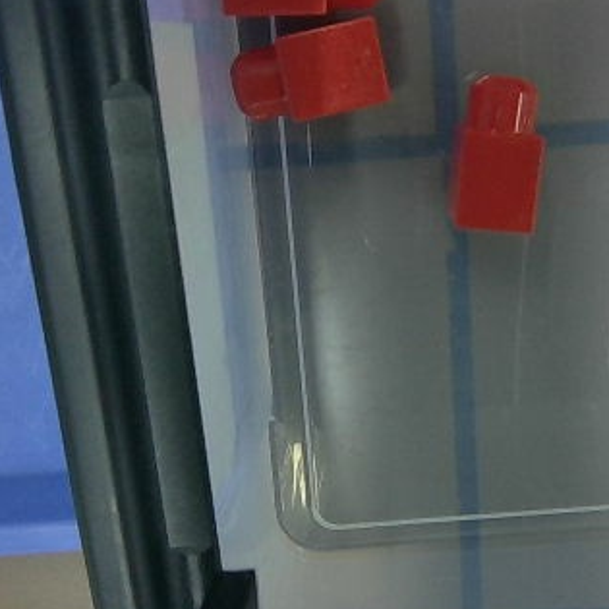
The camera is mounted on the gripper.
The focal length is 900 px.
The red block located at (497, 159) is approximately 1.3 inches in width.
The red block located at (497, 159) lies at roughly 13.2 inches from the camera.
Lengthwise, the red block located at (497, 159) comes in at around 2.3 inches.
